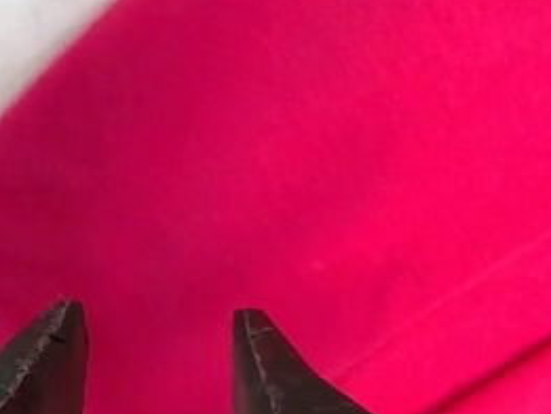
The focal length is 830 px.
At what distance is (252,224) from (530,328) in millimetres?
73

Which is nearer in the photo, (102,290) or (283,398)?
(283,398)

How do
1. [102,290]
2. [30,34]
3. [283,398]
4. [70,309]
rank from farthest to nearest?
1. [102,290]
2. [30,34]
3. [70,309]
4. [283,398]

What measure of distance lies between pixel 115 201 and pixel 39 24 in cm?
4.3

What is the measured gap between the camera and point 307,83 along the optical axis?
17.9cm

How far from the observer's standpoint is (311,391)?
10.3cm

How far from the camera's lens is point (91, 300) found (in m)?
0.20

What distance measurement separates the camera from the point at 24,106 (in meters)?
0.18

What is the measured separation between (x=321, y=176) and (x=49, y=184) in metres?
0.06

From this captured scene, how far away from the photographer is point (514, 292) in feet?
0.66

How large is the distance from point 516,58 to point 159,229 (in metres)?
0.09

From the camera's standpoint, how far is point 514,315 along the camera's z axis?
205 mm

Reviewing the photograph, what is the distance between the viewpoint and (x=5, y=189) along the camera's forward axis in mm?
184

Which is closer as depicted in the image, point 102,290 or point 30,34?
point 30,34

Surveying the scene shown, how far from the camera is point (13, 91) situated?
0.18 metres

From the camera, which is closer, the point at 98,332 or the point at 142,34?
the point at 142,34

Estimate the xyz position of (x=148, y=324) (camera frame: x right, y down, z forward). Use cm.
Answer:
(-3.1, 2.9, 20.1)

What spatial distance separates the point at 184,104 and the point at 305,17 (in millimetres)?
31

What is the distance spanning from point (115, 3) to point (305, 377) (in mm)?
97

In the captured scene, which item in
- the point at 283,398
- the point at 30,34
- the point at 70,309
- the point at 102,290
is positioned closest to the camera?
the point at 283,398

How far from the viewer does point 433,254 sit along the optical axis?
0.20 meters

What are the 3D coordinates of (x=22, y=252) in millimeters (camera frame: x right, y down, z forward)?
(-60, 11, 190)

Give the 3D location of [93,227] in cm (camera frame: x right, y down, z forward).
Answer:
(-4.2, 0.5, 19.0)
